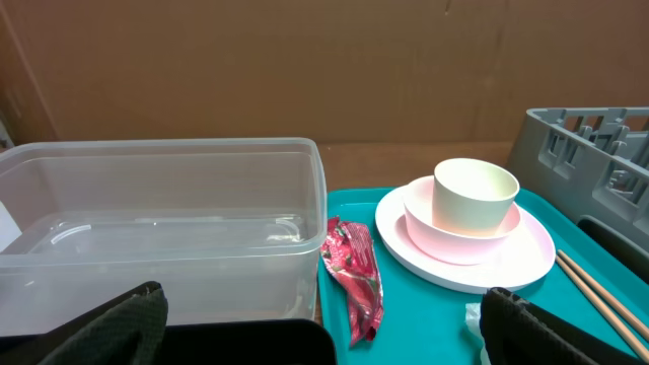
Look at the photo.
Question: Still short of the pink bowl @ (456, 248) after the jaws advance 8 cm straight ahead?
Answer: yep

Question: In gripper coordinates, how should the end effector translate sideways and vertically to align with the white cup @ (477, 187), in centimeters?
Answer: right by 14.7 cm, down by 7.1 cm

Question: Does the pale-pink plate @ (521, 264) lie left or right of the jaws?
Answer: right

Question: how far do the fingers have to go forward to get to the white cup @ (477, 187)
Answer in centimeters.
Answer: around 21.3 cm

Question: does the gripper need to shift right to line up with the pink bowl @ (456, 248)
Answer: yep

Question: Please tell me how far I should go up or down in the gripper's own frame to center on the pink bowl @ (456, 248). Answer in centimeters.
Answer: down by 11.9 cm

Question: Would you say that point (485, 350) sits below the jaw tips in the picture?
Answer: yep

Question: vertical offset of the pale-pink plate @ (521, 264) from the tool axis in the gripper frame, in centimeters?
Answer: down by 13.7 cm

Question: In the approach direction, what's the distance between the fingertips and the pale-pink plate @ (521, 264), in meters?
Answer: around 0.180 m

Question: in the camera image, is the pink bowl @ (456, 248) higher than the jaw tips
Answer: yep

